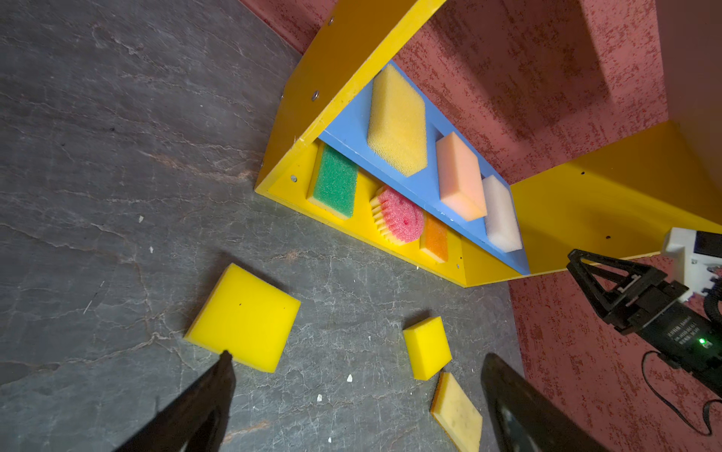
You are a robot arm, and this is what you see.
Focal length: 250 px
Prompt: Suppose the yellow sponge at (x=397, y=123) were placed in the pink round sponge at (x=397, y=214)'s spot. Would it appear larger in the camera image than it does now?
Response: no

Prompt: Suppose a cable pulls the pink round sponge at (x=397, y=214) and the yellow sponge at (x=397, y=123) toward the lens at the same speed. Does the yellow sponge at (x=397, y=123) arrive first?
Response: yes

Prompt: Would the yellow sponge at (x=397, y=123) have a smaller row number than the pink round sponge at (x=397, y=214) in an image array where row 0 is the top?
Response: yes

Prompt: As the wrist camera sees it, which direction, right or left, takes the gripper away from contact with the yellow sponge at (x=397, y=123)?
Response: left

